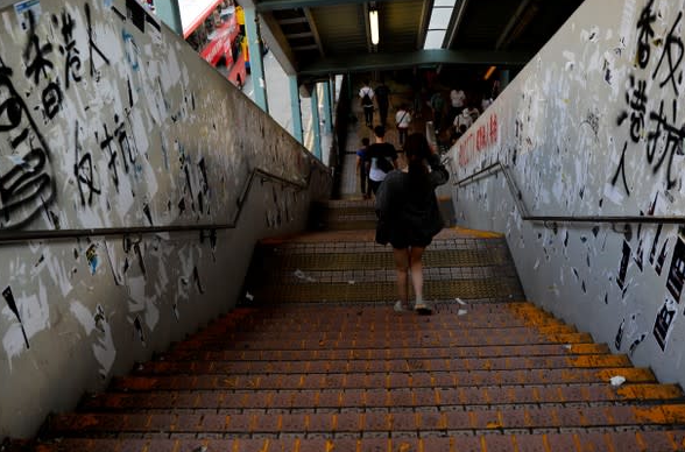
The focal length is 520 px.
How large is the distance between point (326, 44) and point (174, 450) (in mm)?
13816

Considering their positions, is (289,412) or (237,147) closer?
(289,412)

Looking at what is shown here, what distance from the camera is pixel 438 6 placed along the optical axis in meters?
12.0

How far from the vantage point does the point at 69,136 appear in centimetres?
257

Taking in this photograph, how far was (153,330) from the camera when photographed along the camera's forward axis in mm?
3379

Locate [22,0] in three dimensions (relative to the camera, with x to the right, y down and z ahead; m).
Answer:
(-1.37, -0.97, 2.25)

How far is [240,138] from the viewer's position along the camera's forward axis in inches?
225

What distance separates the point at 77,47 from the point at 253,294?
3.44m

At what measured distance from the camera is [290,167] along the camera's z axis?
358 inches

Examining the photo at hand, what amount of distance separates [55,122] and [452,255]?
4.49m

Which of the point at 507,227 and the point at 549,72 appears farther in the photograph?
the point at 507,227

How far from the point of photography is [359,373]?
9.83 ft

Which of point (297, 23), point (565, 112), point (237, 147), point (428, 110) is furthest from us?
point (428, 110)

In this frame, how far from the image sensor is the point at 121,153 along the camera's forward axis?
3.07 meters

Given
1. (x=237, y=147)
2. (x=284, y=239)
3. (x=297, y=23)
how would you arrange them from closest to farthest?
(x=237, y=147), (x=284, y=239), (x=297, y=23)

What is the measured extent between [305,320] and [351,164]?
14.2 m

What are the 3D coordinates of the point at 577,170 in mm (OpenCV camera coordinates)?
(1818, -429, 3932)

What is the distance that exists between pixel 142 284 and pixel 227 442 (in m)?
1.49

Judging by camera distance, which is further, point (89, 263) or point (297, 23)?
point (297, 23)

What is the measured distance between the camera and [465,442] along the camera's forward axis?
203 cm

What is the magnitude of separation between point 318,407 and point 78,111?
75.5 inches

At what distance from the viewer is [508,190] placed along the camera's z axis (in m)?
6.09

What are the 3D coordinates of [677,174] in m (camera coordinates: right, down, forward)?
(1.73, -0.27, 2.60)
